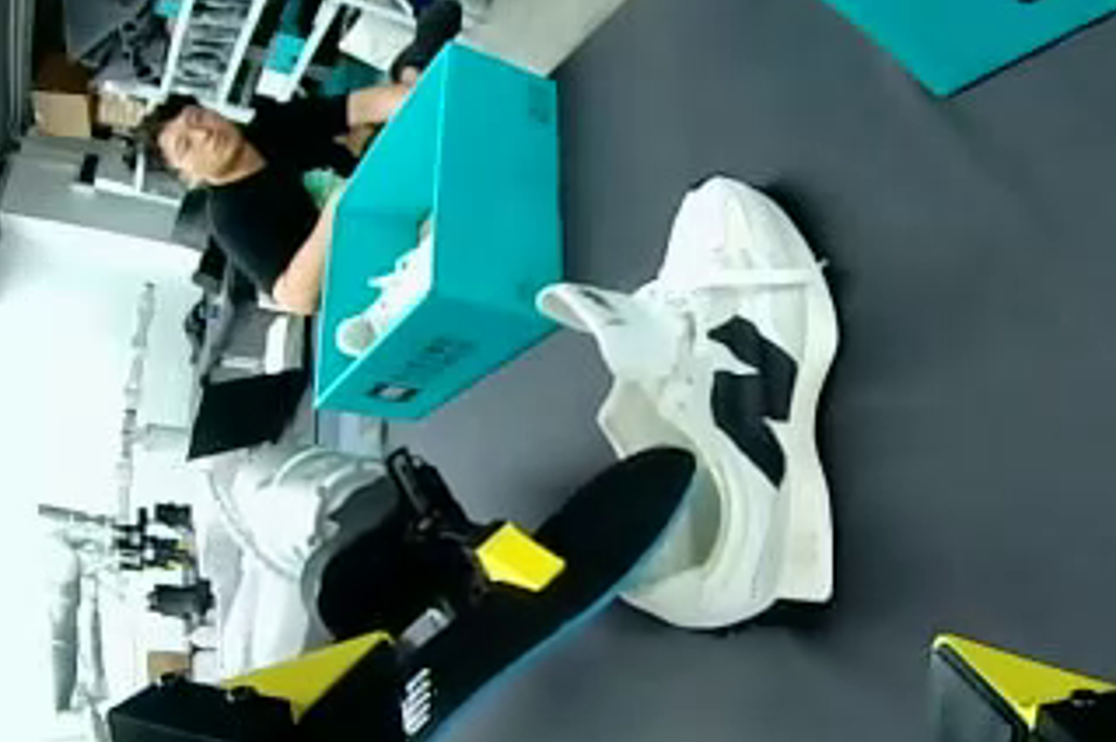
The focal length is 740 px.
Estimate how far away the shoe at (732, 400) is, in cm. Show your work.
Actual size ≈ 13.9 cm
Endpoints: (607, 437), (828, 372)
Apparent size = √((828 - 607)² + (437 - 372)²) = 230 px
Distance = focal length × actual size / apparent size = 740 × 13.9 / 230 = 44.7 cm
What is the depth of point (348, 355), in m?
0.876
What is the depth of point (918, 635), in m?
0.372
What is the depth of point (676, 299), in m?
0.432
